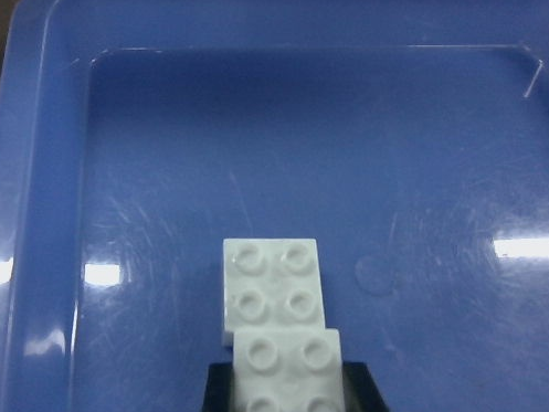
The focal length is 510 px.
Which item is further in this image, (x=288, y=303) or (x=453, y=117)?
(x=453, y=117)

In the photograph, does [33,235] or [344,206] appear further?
[344,206]

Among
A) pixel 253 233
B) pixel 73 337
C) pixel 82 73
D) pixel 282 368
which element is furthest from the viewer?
pixel 82 73

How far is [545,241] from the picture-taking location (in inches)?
8.36

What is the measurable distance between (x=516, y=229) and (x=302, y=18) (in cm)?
13.1

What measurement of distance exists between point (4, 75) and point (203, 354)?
0.123m

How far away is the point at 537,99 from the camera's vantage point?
9.81 inches

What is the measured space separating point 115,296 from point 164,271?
19 mm

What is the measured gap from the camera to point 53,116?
192 millimetres

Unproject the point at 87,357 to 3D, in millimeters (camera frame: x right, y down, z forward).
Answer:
(-62, 51, 169)

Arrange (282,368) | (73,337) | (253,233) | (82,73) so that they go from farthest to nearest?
(82,73), (253,233), (73,337), (282,368)

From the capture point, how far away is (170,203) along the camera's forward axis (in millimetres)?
200

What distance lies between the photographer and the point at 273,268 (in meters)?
0.171

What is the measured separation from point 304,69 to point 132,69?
79 millimetres

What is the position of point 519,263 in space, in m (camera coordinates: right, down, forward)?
(0.096, 0.023, 0.206)

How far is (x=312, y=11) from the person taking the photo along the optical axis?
0.236m

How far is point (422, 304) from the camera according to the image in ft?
0.632

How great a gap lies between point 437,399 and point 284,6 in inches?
6.82

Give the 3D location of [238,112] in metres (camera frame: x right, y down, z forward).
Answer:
(-0.016, -0.041, 0.225)

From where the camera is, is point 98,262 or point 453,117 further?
point 453,117

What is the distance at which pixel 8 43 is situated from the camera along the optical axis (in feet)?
0.625

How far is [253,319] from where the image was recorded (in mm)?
162

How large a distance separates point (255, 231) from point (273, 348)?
0.188ft
